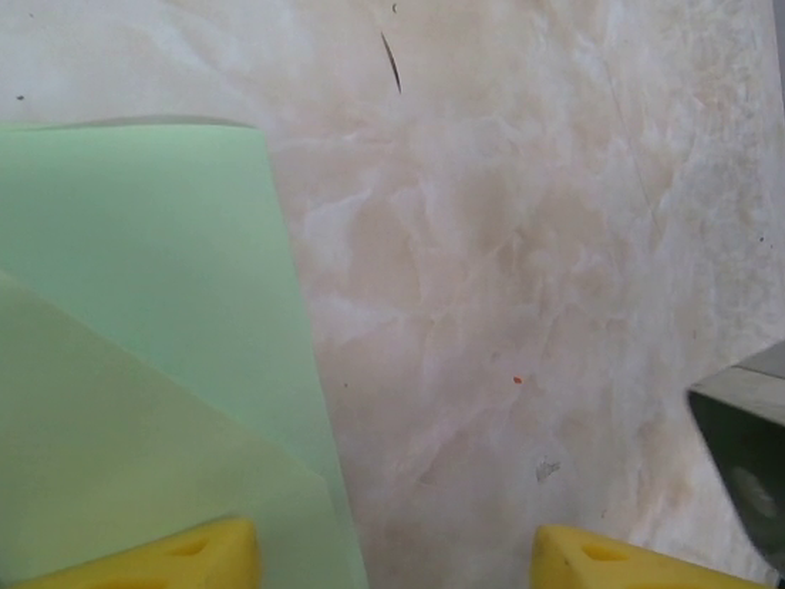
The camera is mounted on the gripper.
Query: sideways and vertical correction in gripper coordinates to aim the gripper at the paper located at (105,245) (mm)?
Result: Left 44 mm; up 49 mm
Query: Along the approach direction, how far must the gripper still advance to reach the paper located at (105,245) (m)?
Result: 0.013 m
